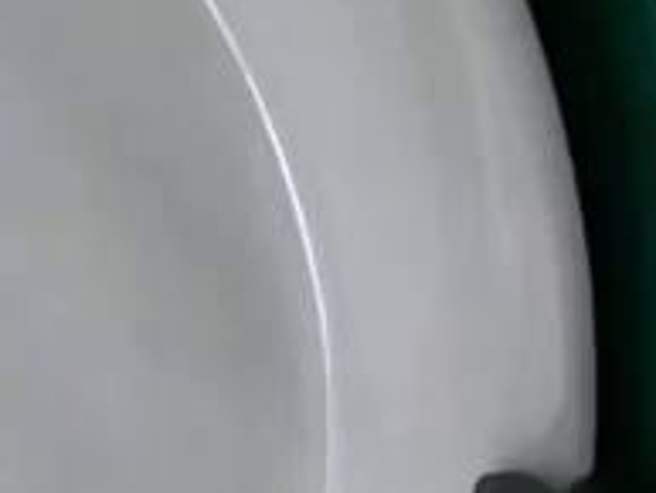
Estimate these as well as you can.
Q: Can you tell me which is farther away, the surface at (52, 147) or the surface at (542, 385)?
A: The surface at (52, 147)
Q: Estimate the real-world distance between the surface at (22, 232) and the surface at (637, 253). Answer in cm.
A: 6.9 cm
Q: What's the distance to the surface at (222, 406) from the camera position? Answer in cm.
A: 12.9 cm
